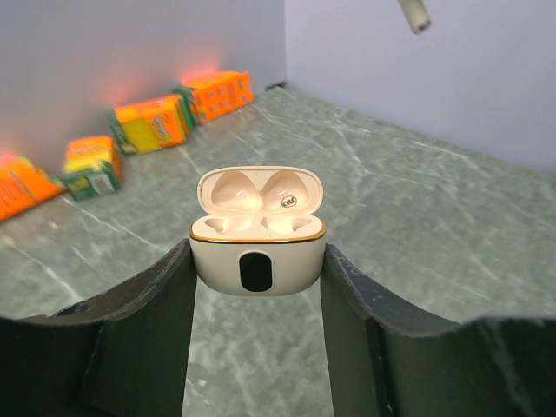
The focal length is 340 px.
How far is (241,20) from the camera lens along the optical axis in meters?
0.749

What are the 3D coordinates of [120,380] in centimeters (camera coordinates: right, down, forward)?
(-3.2, 3.4, 6.8)

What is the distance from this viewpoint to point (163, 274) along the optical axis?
103 millimetres

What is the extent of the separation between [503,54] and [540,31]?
0.052 m

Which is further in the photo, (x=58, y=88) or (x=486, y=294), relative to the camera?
(x=58, y=88)

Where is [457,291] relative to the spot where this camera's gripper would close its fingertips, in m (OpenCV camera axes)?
(0.219, 0.078, 0.250)

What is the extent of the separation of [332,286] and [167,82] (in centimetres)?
70.8

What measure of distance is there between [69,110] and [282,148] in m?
0.391

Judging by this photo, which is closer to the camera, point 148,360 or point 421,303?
point 148,360

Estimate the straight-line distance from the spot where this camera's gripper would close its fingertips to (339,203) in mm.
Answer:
390

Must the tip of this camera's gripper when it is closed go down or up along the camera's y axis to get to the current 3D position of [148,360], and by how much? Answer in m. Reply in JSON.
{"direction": "down", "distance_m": 0.019}

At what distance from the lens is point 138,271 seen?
444mm

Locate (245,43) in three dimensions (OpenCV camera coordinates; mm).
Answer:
(-73, -388, 787)

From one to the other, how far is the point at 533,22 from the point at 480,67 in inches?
3.53

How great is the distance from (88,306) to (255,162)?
55.3 centimetres

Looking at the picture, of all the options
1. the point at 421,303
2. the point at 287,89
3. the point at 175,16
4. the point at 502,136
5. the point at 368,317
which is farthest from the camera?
the point at 287,89

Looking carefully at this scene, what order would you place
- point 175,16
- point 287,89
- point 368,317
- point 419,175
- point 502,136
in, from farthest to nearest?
point 287,89, point 175,16, point 502,136, point 419,175, point 368,317

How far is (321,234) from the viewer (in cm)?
12.8

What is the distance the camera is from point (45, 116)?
0.579m

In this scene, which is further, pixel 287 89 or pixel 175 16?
pixel 287 89

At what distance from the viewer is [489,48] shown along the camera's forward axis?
560 millimetres

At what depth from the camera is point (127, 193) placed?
1.872ft

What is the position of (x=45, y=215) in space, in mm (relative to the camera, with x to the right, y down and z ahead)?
(-369, 7, 537)

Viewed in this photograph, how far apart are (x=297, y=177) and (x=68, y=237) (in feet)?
1.564

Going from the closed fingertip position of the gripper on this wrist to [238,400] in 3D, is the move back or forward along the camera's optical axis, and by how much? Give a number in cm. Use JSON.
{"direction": "forward", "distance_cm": 17.2}

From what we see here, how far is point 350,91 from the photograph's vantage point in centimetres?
79.0

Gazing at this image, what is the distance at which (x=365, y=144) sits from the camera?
65.0cm
